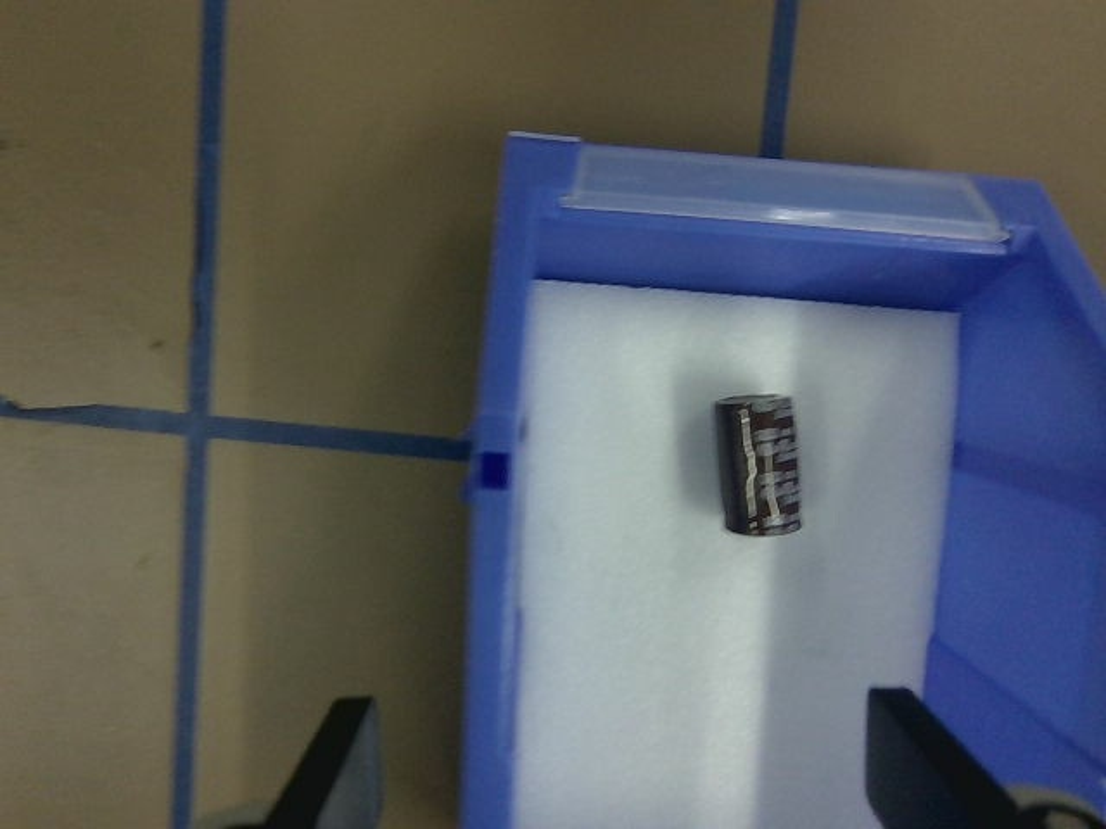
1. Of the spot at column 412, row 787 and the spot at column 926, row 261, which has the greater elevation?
spot at column 926, row 261
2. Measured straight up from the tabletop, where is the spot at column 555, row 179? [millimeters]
60
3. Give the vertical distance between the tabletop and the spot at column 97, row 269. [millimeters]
0
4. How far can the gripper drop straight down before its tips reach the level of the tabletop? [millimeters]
182
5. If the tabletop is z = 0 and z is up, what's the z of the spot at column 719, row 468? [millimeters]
21
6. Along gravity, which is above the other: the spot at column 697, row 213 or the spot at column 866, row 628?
spot at column 697, row 213
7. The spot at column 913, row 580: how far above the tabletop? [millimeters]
16
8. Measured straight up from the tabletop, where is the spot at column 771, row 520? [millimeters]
34
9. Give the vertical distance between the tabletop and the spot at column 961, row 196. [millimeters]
51
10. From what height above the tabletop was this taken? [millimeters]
332
